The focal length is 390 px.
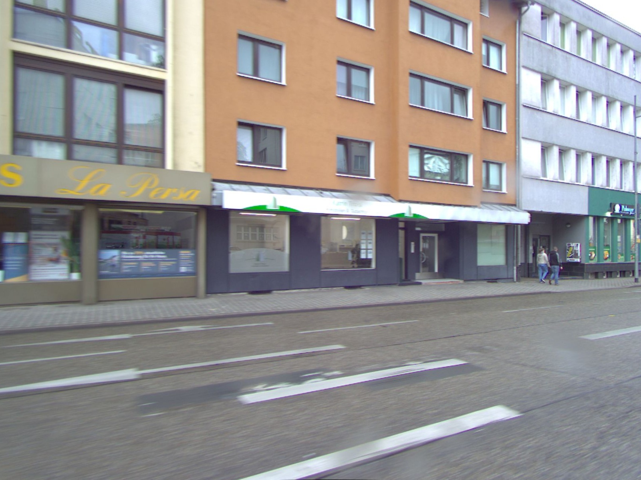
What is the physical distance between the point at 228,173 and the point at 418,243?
30.1 ft

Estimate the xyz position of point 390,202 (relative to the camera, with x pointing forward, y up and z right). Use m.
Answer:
(14.34, 1.31, 2.55)

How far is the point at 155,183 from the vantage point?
10.8 meters

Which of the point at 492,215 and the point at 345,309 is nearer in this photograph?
the point at 345,309

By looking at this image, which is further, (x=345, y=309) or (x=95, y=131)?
(x=95, y=131)

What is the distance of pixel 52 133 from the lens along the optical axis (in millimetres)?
10588

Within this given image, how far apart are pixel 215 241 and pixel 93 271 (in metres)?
3.34

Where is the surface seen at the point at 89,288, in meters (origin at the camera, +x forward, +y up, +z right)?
(10.64, -1.25, -6.12)

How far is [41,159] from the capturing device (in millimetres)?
9626

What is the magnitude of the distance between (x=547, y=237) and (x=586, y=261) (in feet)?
7.83

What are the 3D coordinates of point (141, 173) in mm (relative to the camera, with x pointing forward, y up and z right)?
(10656, 1708, -4759)

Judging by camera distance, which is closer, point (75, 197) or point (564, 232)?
point (75, 197)

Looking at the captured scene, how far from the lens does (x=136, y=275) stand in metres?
11.3

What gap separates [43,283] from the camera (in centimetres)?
1034

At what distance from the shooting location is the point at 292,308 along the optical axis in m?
10.7

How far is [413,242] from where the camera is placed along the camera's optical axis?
57.5 feet

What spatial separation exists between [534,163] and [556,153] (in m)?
3.21

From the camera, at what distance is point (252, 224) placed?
59.9 feet

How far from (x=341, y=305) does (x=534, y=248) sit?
1652 centimetres

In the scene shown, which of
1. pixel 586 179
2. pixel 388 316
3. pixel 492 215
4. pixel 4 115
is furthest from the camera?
pixel 586 179

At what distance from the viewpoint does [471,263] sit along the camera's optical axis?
1767cm

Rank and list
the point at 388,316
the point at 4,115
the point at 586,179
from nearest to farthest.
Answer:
the point at 388,316 < the point at 4,115 < the point at 586,179

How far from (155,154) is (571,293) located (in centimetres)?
1478
